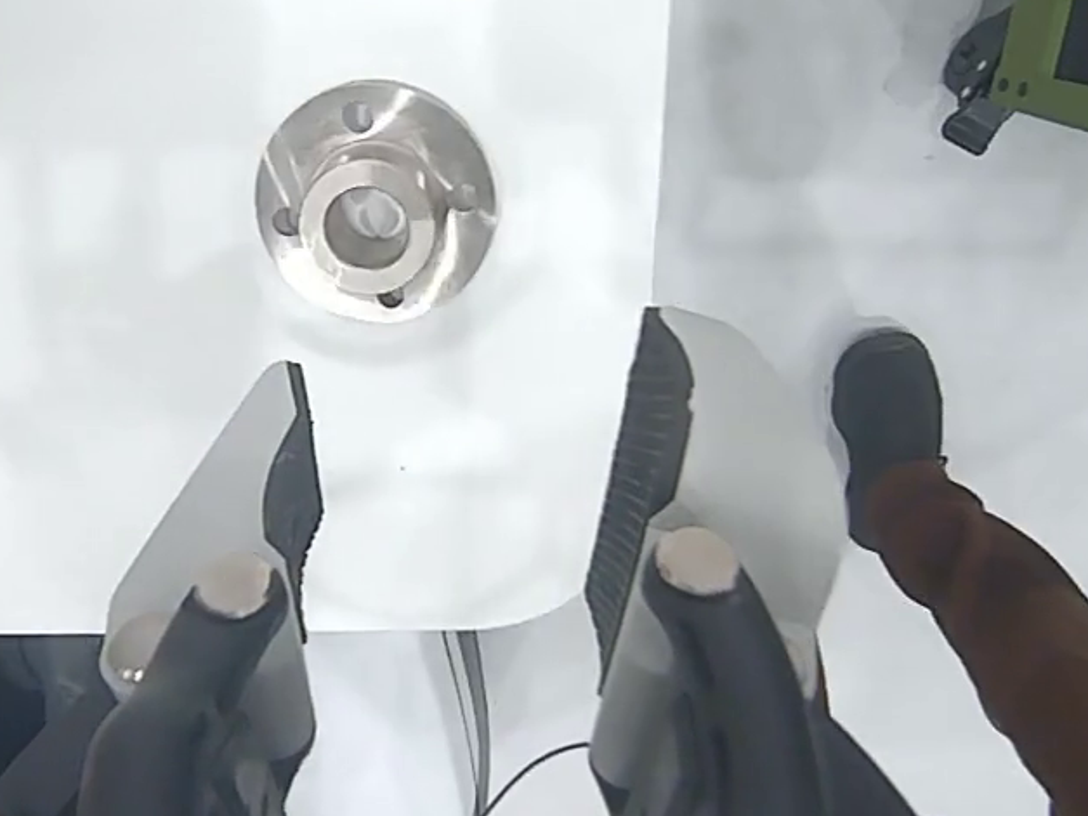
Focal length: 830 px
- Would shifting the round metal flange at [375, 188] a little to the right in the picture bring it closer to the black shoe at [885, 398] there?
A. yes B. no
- A.
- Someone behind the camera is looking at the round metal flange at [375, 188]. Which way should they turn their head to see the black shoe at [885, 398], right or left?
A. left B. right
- B.
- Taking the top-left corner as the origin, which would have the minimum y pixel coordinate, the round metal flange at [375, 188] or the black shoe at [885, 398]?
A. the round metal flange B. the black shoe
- A.
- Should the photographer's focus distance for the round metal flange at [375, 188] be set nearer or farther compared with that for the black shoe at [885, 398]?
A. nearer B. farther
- A.
